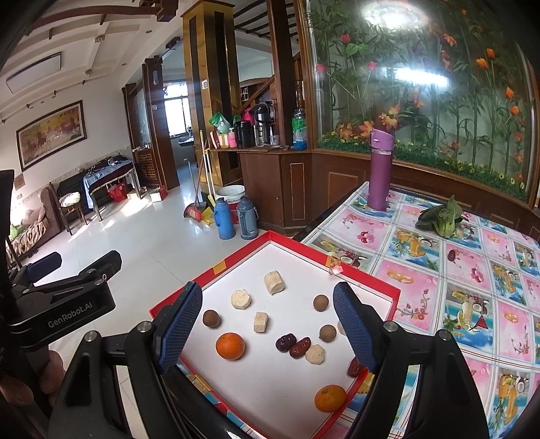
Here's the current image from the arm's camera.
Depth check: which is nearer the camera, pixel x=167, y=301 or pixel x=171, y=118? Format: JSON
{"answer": "pixel x=167, y=301"}
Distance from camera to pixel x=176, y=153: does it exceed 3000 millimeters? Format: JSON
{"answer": true}
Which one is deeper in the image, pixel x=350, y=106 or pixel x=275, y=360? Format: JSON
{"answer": "pixel x=350, y=106"}
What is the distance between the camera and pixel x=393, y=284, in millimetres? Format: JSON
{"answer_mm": 298}
